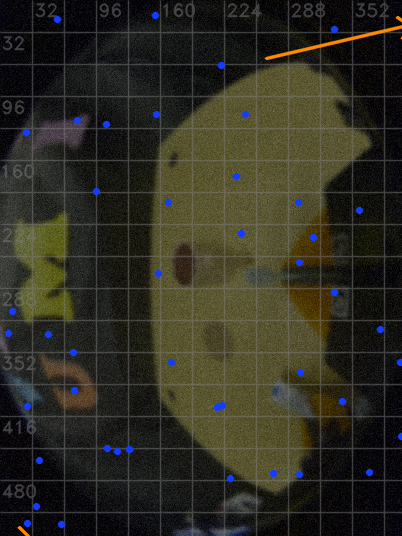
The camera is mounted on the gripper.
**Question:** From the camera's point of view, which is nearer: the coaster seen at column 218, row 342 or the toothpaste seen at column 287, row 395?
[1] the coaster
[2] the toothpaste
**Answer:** 2

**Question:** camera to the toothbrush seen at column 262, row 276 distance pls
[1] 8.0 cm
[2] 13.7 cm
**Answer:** 2

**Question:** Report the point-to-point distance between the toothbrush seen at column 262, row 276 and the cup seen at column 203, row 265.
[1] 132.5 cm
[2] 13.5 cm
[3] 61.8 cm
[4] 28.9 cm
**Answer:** 2

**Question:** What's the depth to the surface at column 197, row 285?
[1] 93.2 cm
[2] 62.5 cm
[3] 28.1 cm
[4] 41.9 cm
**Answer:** 3

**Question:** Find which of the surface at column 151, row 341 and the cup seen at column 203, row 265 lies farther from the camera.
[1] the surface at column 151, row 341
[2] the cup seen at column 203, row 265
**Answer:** 1

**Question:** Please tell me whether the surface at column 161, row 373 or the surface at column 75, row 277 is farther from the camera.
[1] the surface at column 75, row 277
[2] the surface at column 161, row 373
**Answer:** 2

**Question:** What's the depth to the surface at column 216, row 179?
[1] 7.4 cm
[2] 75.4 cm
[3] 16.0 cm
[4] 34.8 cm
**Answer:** 4

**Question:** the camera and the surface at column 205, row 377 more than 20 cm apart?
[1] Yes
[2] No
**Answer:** 1

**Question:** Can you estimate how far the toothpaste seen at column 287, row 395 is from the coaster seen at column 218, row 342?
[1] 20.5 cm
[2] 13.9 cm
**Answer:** 1

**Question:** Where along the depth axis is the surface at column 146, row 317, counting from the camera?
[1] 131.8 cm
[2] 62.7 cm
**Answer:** 2

